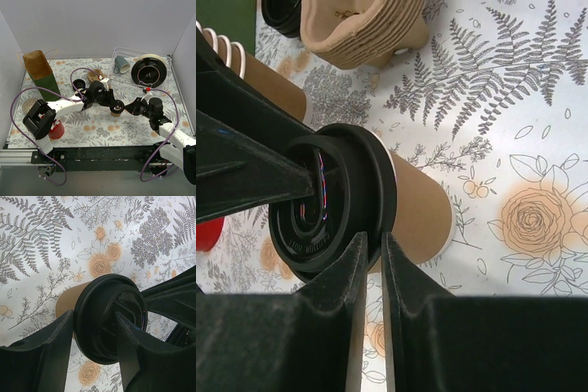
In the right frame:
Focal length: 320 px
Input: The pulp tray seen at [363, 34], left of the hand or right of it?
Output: Left
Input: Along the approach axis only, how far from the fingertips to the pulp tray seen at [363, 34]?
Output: ~15.0 centimetres
